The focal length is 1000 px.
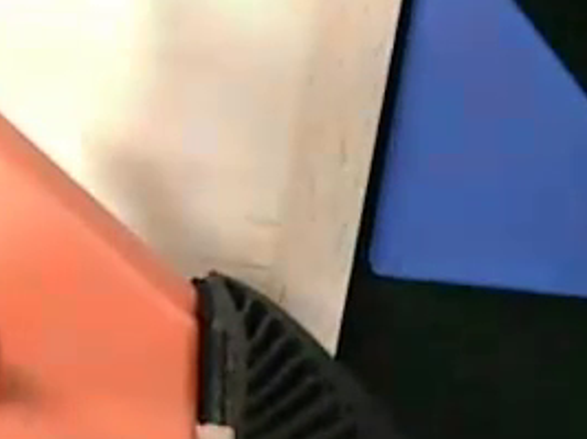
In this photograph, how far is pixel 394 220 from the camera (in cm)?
14.1

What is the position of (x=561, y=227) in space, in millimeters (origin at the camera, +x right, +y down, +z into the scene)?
(35, 1, 141)

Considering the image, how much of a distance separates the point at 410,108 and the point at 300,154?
0.61 inches

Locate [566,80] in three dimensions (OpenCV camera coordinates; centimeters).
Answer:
(3.4, -1.8, 13.5)

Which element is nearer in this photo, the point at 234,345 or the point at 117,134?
the point at 234,345

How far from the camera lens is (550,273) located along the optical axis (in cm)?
14.4

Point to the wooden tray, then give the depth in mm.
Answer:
(377, 58), 128 mm

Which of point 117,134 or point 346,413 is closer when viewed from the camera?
point 346,413

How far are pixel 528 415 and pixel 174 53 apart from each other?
7.5 cm

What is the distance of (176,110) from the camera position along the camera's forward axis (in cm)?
13.4

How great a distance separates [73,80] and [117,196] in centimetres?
1.8

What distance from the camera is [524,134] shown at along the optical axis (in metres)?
0.135

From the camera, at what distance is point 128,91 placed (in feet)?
0.437

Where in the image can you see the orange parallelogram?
(71, 409)

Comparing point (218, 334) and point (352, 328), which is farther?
point (352, 328)

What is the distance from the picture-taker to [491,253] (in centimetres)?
14.3

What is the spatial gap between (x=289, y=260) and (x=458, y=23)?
38 millimetres

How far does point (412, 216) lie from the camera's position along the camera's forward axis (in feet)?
0.461

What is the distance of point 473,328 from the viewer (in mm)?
150
